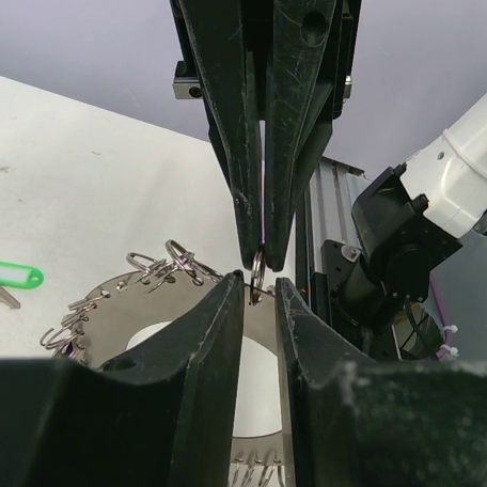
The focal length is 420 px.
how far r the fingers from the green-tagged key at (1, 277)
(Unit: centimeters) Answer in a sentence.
Distance from the claw tips to the green-tagged key at (1, 277) is estimated at 27.2 centimeters.
